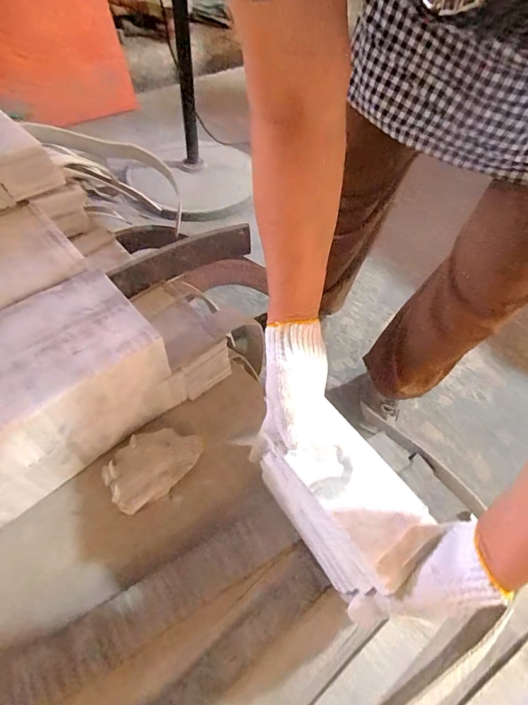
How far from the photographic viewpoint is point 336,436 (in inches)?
15.35

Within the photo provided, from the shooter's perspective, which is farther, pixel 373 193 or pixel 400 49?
pixel 373 193

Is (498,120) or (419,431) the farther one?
(419,431)

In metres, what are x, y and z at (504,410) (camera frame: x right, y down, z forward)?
(0.504, 0.121, 0.833)

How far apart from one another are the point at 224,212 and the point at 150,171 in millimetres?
261

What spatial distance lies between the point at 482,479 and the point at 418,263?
1.999 ft

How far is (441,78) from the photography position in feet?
1.388

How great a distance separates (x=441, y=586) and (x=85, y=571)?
37.5 cm

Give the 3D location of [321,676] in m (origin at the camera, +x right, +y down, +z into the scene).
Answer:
(0.058, 0.329, 0.404)

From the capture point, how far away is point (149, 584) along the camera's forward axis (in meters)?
0.435

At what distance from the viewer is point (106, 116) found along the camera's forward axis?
144.5 cm

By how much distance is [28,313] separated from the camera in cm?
45.7

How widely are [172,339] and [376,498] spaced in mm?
317

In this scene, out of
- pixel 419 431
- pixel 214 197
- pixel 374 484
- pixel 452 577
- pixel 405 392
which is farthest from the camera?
pixel 214 197

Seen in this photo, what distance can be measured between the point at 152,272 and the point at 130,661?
0.469 metres

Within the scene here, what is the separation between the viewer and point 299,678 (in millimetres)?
404

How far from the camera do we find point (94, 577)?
446 millimetres

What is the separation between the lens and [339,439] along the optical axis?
0.389 meters

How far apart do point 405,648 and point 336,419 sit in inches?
9.78

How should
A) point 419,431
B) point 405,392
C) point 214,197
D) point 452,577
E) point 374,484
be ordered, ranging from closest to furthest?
point 452,577
point 374,484
point 405,392
point 419,431
point 214,197

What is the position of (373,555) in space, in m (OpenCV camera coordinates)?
(0.092, 0.170, 0.333)

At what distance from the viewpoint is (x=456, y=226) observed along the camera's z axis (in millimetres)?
1067

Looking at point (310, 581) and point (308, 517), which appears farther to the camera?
point (310, 581)
